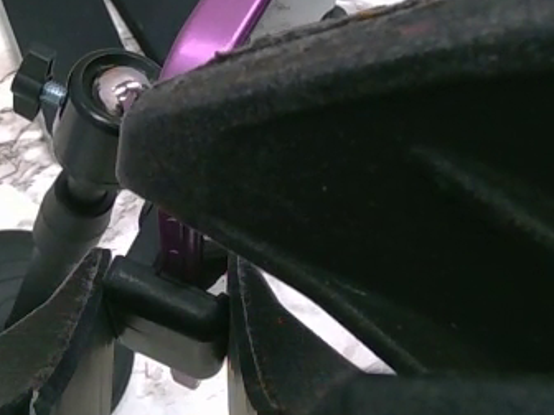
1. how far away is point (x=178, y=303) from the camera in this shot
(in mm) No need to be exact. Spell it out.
One hundred nineteen millimetres.
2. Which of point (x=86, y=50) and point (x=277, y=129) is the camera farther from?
Point (x=86, y=50).
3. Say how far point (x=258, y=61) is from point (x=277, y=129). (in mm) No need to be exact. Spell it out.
Seven millimetres.
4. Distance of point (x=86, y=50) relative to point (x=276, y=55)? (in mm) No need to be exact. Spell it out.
Three hundred sixty-seven millimetres.
